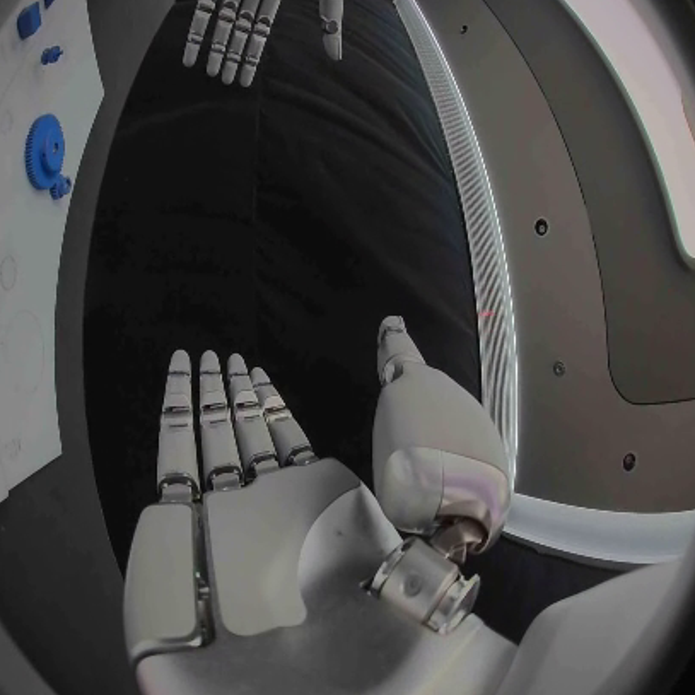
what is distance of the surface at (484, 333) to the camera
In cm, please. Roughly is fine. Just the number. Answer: 132
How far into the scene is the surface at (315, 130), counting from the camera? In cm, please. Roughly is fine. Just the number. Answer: 74
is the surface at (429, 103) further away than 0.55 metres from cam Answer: Yes.
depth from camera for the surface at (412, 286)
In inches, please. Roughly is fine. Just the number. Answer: 39
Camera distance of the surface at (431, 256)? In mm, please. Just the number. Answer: 1104
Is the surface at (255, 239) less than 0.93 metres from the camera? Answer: Yes.
